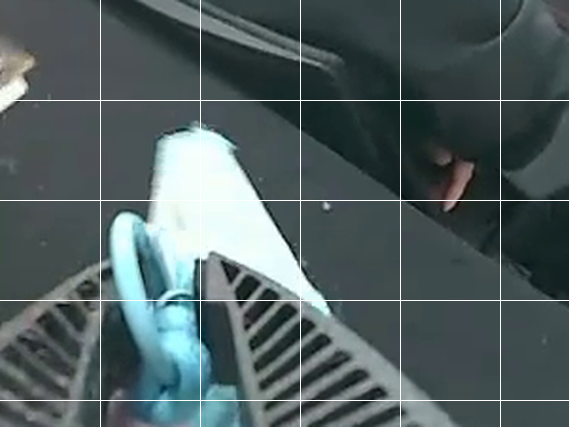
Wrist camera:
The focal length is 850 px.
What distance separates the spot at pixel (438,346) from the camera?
About 16.3 inches
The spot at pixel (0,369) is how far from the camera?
About 4.0 inches
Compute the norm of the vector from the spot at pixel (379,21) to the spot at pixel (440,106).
About 3.3 inches
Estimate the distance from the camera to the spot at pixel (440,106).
About 25.2 inches
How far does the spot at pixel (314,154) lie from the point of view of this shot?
About 20.1 inches
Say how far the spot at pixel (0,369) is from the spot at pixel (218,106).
About 17.0 inches
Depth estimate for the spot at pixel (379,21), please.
About 23.8 inches
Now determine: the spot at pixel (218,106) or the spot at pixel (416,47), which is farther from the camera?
The spot at pixel (416,47)
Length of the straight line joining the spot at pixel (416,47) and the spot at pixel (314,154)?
About 6.1 inches
